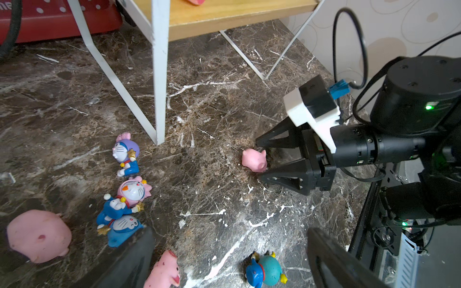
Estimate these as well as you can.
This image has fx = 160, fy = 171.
Robot, is the small glossy pink plastic pig at (253, 159) under 9 inches from your finger tips? Write 1 for yes and 0 for no. 1
Before grasping the blue figurine at (264, 270), what lateral and vertical alignment move is needed? No need to be exact. Right: 2 inches; down: 5 inches
After a 4.8 inches push forward along its pointing axis, is the end effector still shy of the blue figurine at (264, 270)? Write 1 for yes and 0 for no. 0
